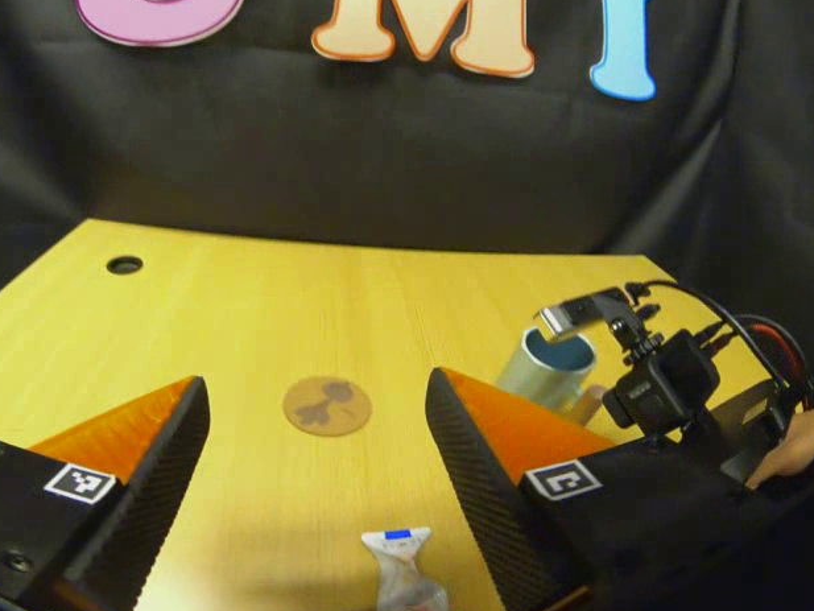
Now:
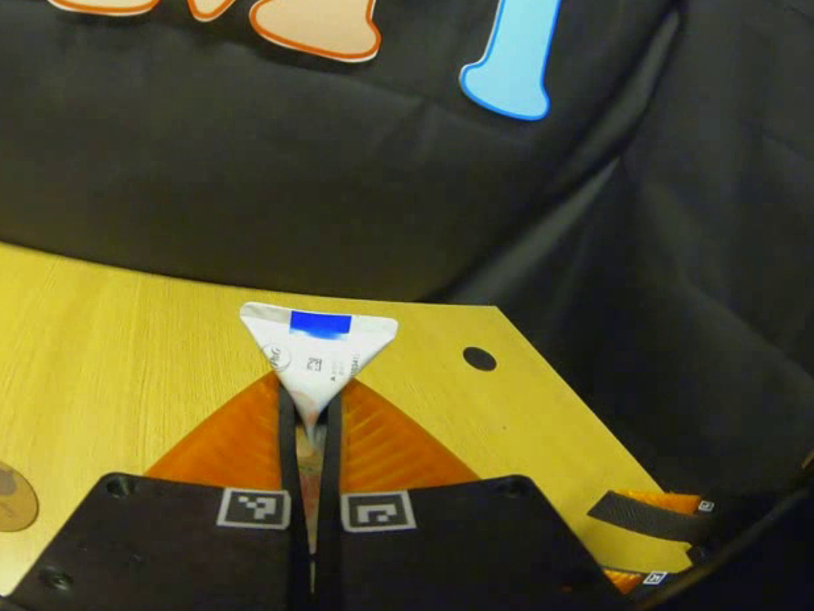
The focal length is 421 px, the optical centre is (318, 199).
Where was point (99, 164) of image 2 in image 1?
[359, 167]
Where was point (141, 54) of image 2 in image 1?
[386, 85]
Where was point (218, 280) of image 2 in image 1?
[442, 249]
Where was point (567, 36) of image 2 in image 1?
[656, 29]
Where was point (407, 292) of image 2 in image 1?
[576, 247]
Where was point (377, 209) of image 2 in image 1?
[553, 181]
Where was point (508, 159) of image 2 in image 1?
[635, 133]
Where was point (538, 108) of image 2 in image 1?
[649, 90]
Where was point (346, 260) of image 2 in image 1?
[536, 224]
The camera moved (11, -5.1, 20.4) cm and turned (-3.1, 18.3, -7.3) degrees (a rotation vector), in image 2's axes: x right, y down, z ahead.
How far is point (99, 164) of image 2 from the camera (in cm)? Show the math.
Same point in image 1: (359, 167)
Lens distortion: too large to triangulate
Estimated depth ≈ 42.0 cm
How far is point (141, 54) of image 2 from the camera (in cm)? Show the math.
Same point in image 1: (386, 85)
Lens distortion: too large to triangulate
Estimated depth ≈ 37.5 cm
